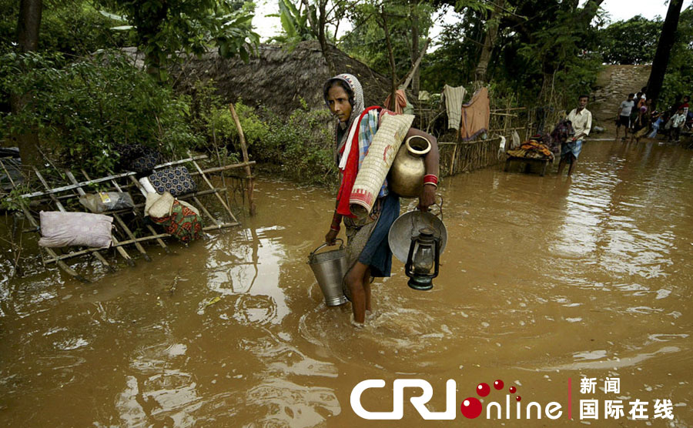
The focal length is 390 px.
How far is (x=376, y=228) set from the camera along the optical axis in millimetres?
2336

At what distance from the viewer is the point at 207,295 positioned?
3.16 metres

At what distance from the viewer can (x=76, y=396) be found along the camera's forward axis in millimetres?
2064

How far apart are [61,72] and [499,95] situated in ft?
30.6

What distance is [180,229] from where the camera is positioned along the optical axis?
3.83 meters

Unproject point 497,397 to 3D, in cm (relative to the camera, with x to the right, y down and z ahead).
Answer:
(81, 98, 207)

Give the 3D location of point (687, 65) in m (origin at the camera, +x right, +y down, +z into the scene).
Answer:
(13.92, -6.04, 15.73)

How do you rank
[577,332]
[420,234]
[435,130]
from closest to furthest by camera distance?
[420,234] → [577,332] → [435,130]

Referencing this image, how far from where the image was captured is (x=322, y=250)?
412 centimetres

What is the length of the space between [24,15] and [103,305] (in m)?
3.05

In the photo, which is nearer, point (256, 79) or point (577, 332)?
point (577, 332)

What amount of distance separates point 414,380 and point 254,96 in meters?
8.23

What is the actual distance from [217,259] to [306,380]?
2049mm

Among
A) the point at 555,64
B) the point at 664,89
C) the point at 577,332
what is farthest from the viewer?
the point at 664,89

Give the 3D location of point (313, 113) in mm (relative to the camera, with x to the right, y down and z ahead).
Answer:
(-632, -1897, 7285)

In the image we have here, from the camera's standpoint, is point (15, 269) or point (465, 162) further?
point (465, 162)

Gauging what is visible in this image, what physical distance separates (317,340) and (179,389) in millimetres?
861

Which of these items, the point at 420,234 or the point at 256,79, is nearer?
the point at 420,234

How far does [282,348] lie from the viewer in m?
2.50

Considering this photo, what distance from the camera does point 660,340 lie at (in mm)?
2543

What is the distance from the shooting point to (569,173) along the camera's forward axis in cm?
773

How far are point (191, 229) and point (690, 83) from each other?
784 inches

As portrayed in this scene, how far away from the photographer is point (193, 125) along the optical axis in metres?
8.39
